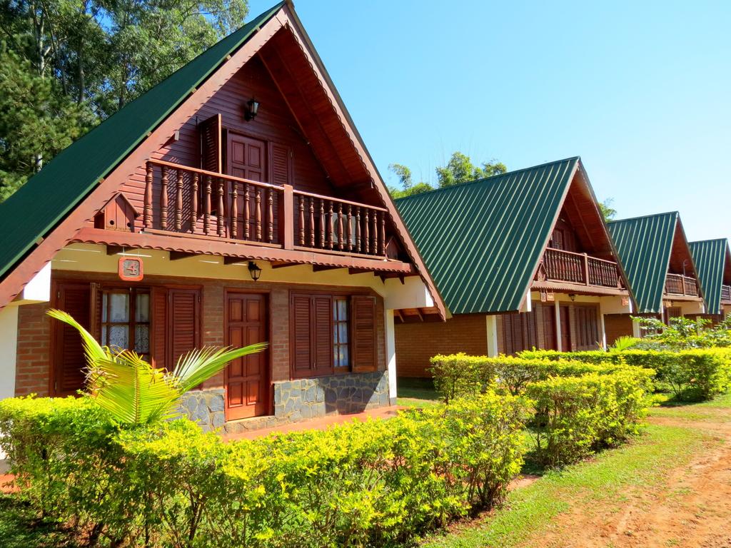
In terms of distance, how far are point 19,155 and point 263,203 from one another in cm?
1504

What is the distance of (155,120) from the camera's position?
23.7 ft

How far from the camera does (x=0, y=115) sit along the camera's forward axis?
19.3 meters

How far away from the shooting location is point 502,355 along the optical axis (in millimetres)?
11180

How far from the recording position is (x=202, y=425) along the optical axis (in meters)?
8.55

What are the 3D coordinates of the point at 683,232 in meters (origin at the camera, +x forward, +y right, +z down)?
(25.11, 14.54, -1.91)

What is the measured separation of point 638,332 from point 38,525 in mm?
22949

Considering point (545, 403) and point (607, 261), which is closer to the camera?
point (545, 403)

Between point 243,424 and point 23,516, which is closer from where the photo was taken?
point 23,516

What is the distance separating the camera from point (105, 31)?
85.8 ft

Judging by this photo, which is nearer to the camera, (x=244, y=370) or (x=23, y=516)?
(x=23, y=516)

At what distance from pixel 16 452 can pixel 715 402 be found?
40.4 ft

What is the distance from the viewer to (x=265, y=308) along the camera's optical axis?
1005 cm

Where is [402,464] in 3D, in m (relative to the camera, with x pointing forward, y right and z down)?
(4.67, 0.32, 1.62)

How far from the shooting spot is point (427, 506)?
459 cm

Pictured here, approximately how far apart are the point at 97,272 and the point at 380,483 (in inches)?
213

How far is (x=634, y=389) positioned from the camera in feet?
26.2

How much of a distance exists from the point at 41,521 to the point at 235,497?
2562 mm

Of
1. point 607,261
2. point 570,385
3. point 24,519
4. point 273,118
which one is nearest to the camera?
point 24,519

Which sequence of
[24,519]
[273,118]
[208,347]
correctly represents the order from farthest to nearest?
[273,118]
[208,347]
[24,519]

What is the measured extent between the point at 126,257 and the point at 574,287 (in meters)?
13.3

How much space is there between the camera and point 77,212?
20.6 ft

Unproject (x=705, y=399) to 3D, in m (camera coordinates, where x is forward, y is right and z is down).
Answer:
(11.65, 7.22, 2.67)
